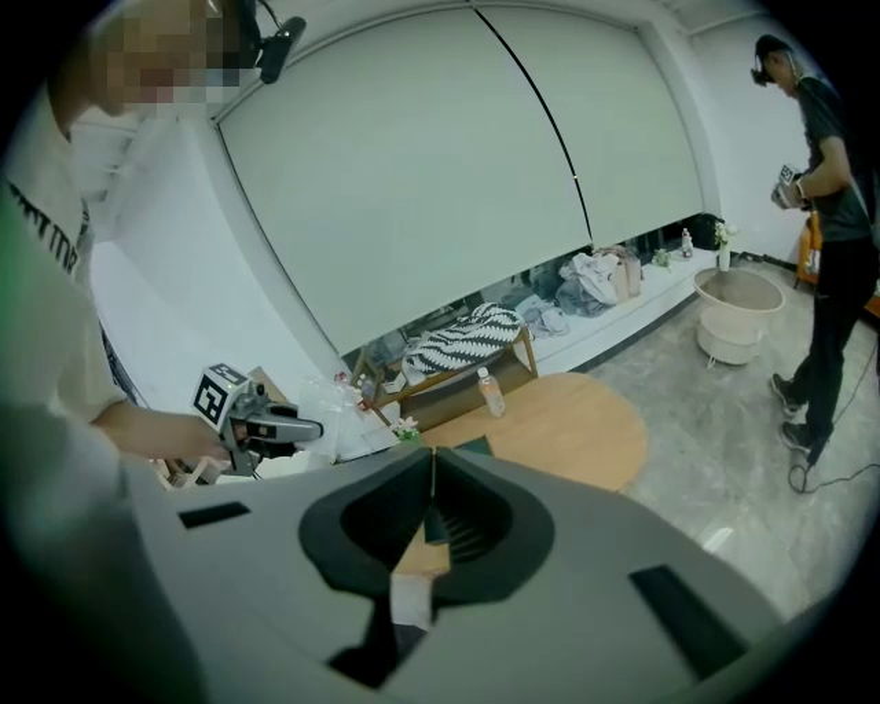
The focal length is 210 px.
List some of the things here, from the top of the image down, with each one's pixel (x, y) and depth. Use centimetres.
1. white cloth: [596, 274], 102.1 cm
2. white cloth: [543, 318], 112.8 cm
3. black and white pillow: [472, 338], 71.9 cm
4. plastic bottle: [488, 387], 67.7 cm
5. wooden chair: [380, 399], 81.5 cm
6. clear plastic bag: [325, 402], 27.6 cm
7. green potted plant: [406, 431], 72.6 cm

